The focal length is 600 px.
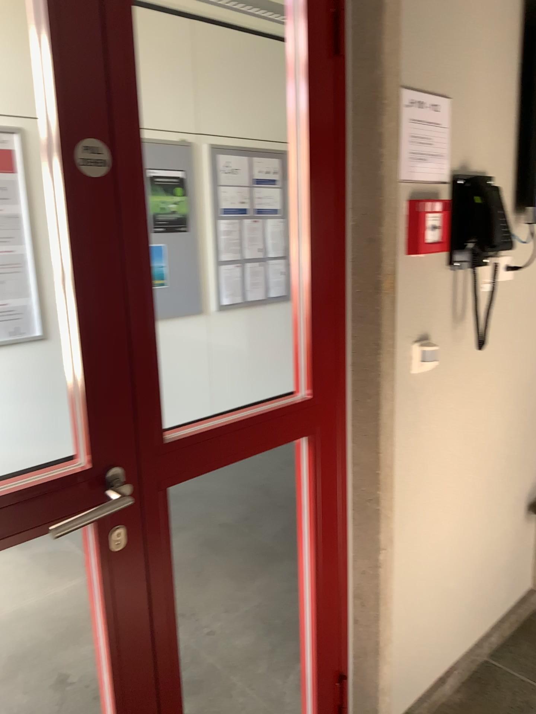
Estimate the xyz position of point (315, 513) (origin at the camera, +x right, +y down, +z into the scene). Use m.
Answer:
(0.12, 0.39, 1.49)

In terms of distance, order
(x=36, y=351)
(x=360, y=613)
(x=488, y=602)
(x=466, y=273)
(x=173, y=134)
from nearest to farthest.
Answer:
1. (x=360, y=613)
2. (x=466, y=273)
3. (x=488, y=602)
4. (x=36, y=351)
5. (x=173, y=134)

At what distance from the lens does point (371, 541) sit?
5.12 ft

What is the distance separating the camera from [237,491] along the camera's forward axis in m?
3.45

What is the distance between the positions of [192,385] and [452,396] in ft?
9.74

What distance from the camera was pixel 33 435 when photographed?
12.0 ft

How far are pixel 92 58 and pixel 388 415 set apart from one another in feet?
3.34

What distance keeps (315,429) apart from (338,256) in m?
0.42

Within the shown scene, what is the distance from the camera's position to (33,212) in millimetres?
3484

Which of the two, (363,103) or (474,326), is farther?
(474,326)

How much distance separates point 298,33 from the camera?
4.12 feet

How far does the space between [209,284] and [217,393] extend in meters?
0.87

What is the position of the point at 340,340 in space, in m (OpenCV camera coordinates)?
(0.18, -0.04, 1.47)

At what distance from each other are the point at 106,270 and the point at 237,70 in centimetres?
394

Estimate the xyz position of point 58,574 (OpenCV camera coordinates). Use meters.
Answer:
(-0.94, 0.98, 2.66)

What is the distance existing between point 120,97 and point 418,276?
0.90 m

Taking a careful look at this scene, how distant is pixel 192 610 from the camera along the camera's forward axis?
2.38 metres

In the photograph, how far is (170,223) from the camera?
420 centimetres

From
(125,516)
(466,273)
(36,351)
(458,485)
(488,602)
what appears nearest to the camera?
(125,516)

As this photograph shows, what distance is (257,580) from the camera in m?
2.57

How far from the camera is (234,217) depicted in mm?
4562

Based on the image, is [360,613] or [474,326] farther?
[474,326]

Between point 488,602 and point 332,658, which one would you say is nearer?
point 332,658
